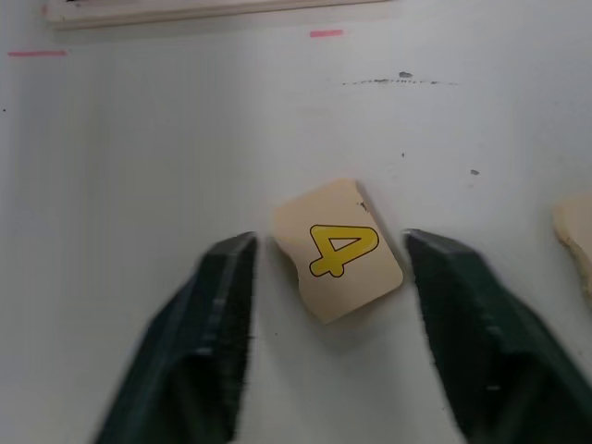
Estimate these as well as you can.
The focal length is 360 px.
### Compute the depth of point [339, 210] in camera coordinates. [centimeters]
10.5

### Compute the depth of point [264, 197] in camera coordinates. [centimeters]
11.0

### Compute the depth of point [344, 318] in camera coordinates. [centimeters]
9.7

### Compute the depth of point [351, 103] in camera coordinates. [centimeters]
11.6

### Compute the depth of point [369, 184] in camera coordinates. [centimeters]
10.8

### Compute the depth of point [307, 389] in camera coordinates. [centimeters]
9.2

